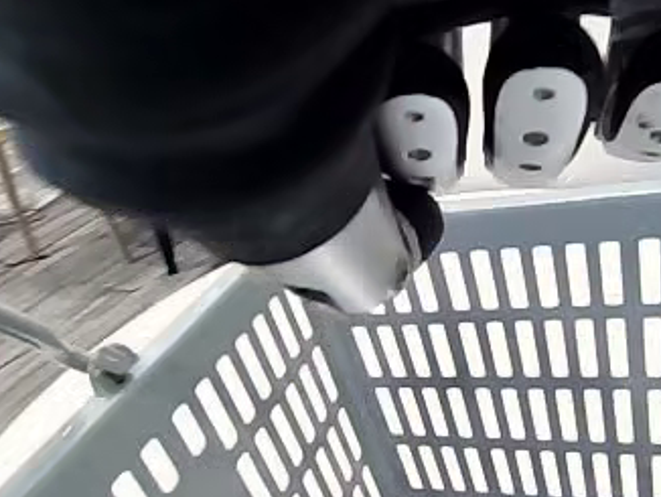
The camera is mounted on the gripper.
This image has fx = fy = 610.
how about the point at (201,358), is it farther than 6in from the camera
Yes.
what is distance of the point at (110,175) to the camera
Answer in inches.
~2.6in.
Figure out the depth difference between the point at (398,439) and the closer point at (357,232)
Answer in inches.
~10.9in.
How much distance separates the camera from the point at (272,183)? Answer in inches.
~2.7in.
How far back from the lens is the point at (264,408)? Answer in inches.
~11.3in.
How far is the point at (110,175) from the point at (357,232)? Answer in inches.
~1.3in.
